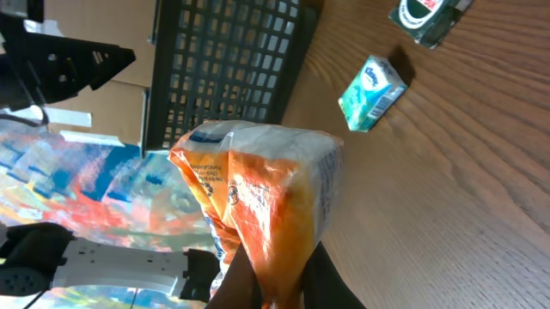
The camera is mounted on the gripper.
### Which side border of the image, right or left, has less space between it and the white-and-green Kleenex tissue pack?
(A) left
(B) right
B

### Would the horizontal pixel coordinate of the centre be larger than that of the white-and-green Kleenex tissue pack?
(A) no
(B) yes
A

